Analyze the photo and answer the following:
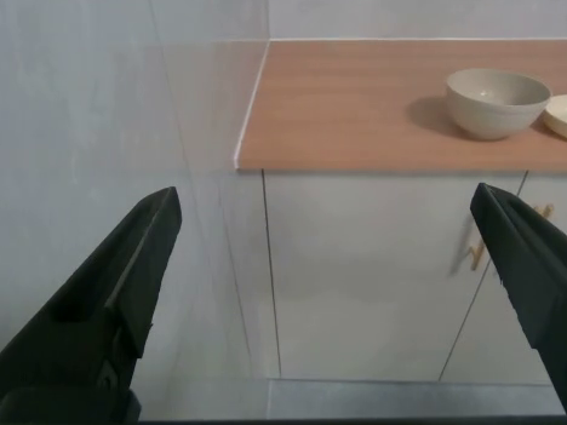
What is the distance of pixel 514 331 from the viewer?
808mm

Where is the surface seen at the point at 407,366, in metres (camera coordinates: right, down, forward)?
(0.294, 0.364, 0.914)

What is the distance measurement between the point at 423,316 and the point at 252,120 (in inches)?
20.28

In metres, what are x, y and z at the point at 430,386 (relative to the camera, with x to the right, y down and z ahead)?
(0.392, 0.465, 1.023)

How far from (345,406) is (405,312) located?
1.258 feet

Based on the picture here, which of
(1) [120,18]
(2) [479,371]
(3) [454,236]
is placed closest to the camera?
(1) [120,18]

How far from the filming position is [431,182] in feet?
1.870

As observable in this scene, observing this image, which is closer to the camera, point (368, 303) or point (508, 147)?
point (508, 147)

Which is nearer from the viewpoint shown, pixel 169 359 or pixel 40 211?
pixel 40 211

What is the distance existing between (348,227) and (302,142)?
160mm

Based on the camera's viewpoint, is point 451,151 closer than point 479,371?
Yes

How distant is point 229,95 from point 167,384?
331 millimetres

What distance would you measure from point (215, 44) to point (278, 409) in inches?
35.57

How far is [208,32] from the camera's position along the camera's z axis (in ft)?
1.270

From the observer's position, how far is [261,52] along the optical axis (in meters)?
0.792

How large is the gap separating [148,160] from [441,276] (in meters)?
0.609

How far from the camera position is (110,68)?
0.200 m

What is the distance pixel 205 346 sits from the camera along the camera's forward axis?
1.356 ft

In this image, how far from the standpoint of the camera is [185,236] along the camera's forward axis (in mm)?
333

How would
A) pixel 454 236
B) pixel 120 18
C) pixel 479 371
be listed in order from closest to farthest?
pixel 120 18
pixel 454 236
pixel 479 371

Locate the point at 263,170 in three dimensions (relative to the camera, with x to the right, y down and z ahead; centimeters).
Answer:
(-2.8, -6.0, 56.1)

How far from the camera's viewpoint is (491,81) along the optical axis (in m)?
0.617

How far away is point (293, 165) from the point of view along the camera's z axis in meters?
0.543
